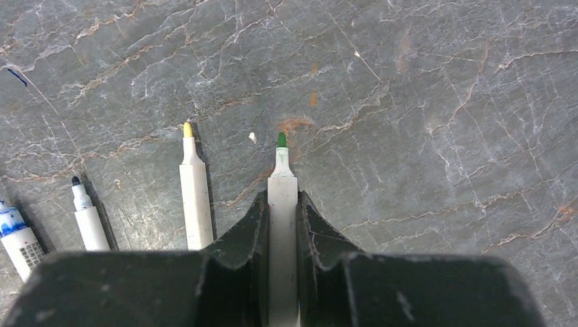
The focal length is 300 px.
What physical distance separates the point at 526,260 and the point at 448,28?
149mm

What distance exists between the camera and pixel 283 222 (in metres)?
0.12

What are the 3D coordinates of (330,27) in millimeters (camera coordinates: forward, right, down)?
(158, 23, -74)

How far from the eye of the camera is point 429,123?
168mm

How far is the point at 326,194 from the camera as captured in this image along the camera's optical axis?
0.533ft

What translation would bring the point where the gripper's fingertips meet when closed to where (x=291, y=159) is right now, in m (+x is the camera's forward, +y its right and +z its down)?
(0.010, 0.004, -0.019)

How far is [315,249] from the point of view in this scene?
0.08m

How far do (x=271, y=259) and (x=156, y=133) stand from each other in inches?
3.45

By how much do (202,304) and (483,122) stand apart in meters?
0.19

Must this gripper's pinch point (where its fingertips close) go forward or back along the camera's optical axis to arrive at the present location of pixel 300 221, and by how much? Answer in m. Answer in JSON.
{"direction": "back", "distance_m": 0.046}

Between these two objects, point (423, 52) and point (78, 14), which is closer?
point (78, 14)

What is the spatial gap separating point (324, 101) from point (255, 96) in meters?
0.04

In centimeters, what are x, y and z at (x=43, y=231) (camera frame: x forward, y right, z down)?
(14.6, -12.2, 3.3)

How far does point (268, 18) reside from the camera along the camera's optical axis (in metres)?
0.15

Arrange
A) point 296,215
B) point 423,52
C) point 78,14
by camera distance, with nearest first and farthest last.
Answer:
point 296,215 → point 78,14 → point 423,52

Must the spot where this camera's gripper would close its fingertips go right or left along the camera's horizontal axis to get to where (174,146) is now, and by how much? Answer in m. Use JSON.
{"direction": "left", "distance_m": 0.057}

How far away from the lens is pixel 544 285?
0.600 feet

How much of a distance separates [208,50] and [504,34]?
17.0cm

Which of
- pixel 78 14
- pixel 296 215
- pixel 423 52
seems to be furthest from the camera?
pixel 423 52

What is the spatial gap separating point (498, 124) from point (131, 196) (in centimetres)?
21.0

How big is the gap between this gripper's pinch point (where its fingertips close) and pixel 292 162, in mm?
21

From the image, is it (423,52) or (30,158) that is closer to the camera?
(30,158)

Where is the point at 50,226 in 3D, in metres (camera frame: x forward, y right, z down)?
(0.146, -0.119, 0.031)

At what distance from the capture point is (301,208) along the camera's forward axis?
117mm

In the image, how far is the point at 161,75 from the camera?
0.15 metres

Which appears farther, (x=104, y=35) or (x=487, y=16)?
(x=487, y=16)

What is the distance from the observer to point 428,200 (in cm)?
17.0
